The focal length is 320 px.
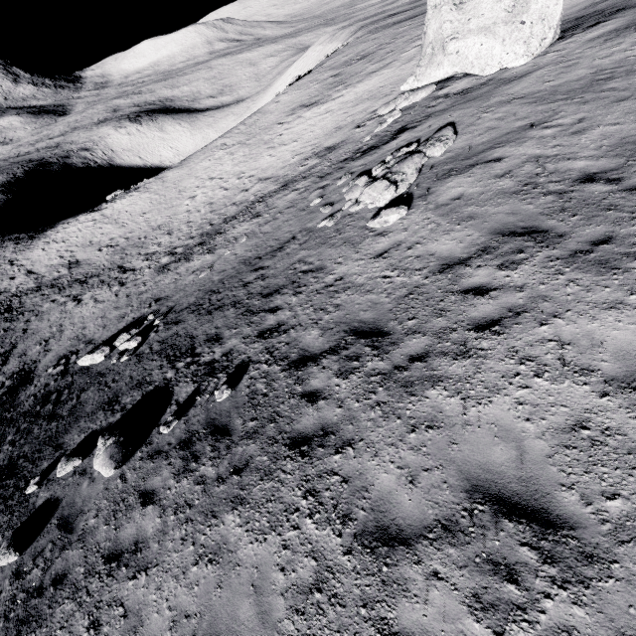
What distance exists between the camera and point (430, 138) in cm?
1264

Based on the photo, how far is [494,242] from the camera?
24.2 ft

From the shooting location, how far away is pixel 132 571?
562 centimetres

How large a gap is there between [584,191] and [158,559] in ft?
38.2

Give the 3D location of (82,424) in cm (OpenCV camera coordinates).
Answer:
(-800, 363, 1082)

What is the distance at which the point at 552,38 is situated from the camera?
14.4 m

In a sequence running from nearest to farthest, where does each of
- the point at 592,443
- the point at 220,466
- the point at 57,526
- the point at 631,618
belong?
the point at 631,618
the point at 592,443
the point at 220,466
the point at 57,526

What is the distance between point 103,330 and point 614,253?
22.4 meters

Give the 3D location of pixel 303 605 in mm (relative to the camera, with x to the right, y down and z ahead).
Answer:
(-190, 3799, 4199)

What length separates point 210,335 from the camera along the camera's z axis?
11.2 meters

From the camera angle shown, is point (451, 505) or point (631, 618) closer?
point (631, 618)

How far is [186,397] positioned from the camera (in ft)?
29.8

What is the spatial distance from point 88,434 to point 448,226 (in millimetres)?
12559

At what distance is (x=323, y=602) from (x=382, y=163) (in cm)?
1486

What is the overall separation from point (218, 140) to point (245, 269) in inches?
1442

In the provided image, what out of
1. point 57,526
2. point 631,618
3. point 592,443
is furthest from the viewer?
point 57,526

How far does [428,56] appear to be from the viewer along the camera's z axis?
1728cm

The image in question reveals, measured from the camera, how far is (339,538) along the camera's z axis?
451cm

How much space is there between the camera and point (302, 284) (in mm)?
10516

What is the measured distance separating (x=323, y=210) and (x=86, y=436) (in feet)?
40.6

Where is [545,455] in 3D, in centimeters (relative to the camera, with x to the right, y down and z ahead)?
(302, 183, 423)

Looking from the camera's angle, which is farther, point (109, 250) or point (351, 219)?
point (109, 250)

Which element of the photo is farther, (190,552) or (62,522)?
(62,522)
